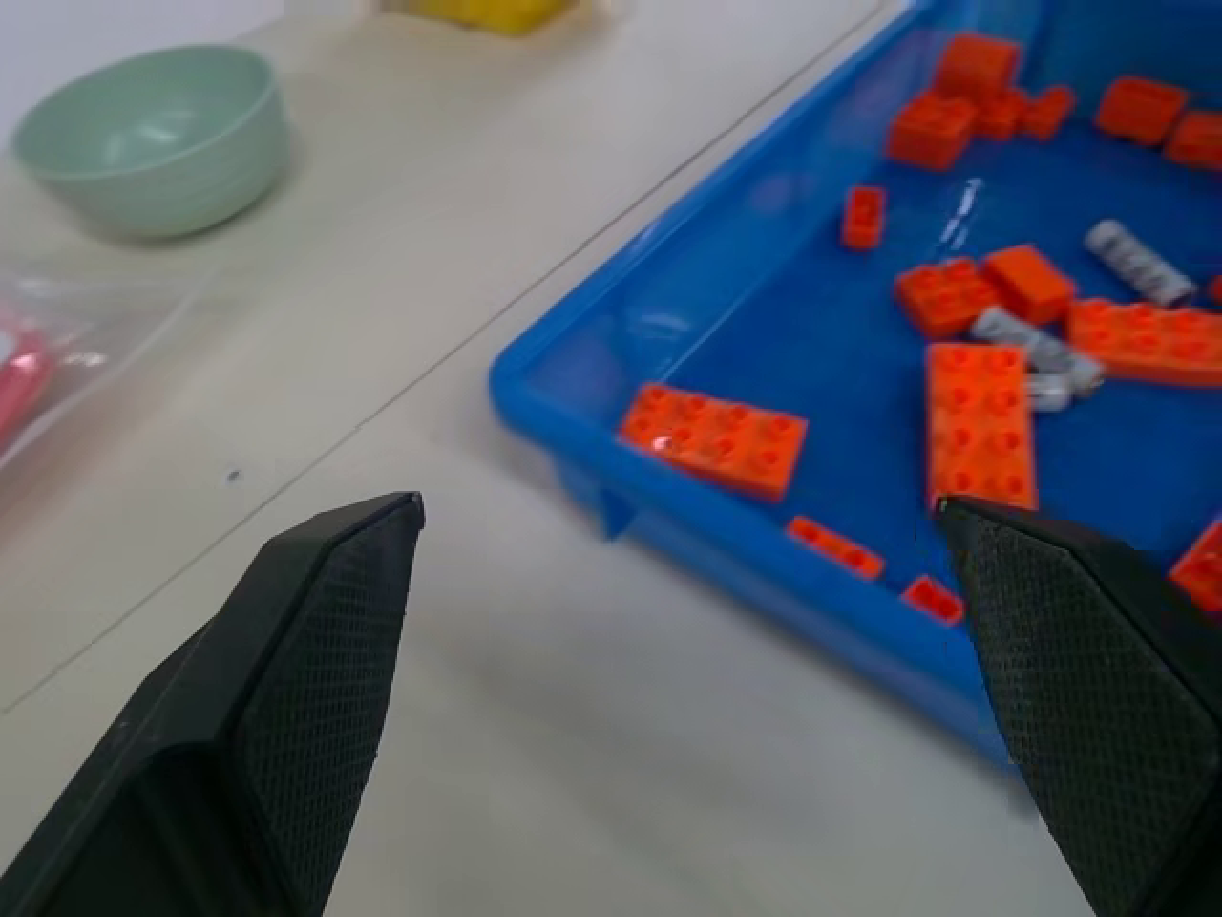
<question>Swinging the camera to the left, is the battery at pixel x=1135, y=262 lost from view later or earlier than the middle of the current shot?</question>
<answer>Earlier.</answer>
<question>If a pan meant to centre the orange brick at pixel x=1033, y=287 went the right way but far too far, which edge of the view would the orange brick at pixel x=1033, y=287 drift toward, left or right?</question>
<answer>Left.</answer>
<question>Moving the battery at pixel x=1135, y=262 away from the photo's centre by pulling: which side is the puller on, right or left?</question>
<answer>Right.</answer>
